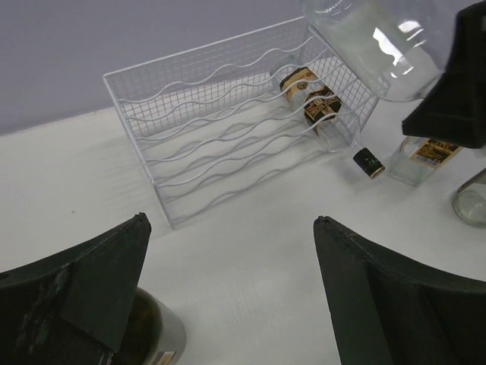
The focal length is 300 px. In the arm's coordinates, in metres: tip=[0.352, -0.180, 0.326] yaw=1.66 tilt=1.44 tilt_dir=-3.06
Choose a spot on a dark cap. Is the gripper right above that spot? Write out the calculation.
Dark cap: pixel (365, 159)
Spot straight below the gripper: (226, 320)
Gap right in the image ≈ 0.222 m
Gap up in the image ≈ 0.234 m
Image right, in the arm's axes = (cos(yaw), sin(yaw)) = (cos(1.66), sin(1.66)) = (-0.089, 0.996)
Image up, in the arm's axes = (-sin(yaw), cos(yaw)) = (-0.996, -0.089)
Move = gap right · image right + gap up · image up = 0.222 · (-0.089, 0.996) + 0.234 · (-0.996, -0.089) = (-0.253, 0.200) m
New position = tip + move = (0.352, -0.180) + (-0.253, 0.200) = (0.099, 0.020) m
Distance to move = √((-0.253)² + 0.200²) = 0.323 m
Lined up (within 0.02 m)? 0.323 ≥ 0.02, so no
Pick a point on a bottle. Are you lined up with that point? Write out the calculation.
Bottle: pixel (338, 131)
Spot straight below the gripper: (226, 320)
Gap right in the image ≈ 0.189 m
Gap up in the image ≈ 0.299 m
Image right, in the arm's axes = (cos(yaw), sin(yaw)) = (cos(1.66), sin(1.66)) = (-0.089, 0.996)
Image up, in the arm's axes = (-sin(yaw), cos(yaw)) = (-0.996, -0.089)
Move = gap right · image right + gap up · image up = 0.189 · (-0.089, 0.996) + 0.299 · (-0.996, -0.089) = (-0.315, 0.162) m
New position = tip + move = (0.352, -0.180) + (-0.315, 0.162) = (0.037, -0.018) m
Distance to move = √((-0.315)² + 0.162²) = 0.354 m
Lined up (within 0.02 m)? 0.354 ≥ 0.02, so no
